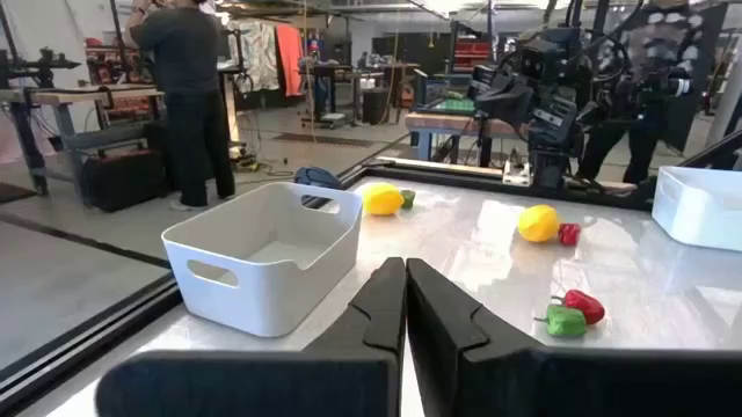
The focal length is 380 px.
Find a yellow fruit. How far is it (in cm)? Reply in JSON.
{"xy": [539, 221], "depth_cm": 50.1}
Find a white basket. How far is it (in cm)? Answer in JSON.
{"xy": [279, 247], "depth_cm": 49.2}
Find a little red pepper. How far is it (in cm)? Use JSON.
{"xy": [575, 300], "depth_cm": 35.8}
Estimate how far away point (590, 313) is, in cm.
34.8
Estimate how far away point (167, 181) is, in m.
3.14
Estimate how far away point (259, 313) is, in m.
0.32
